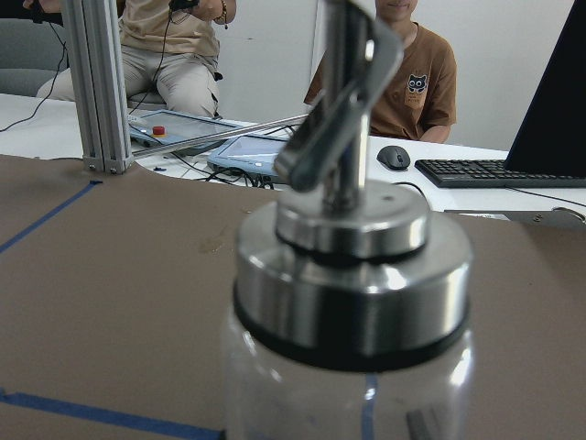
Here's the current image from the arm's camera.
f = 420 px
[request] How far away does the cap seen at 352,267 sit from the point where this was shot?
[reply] 7.6 inches
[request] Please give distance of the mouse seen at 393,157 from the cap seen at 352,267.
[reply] 35.3 inches
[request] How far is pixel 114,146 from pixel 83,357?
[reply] 14.2 inches
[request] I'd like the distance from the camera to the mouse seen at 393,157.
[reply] 41.2 inches
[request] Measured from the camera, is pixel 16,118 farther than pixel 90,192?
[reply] yes
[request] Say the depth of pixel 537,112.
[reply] 24.6 inches
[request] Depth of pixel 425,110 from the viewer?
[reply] 60.7 inches
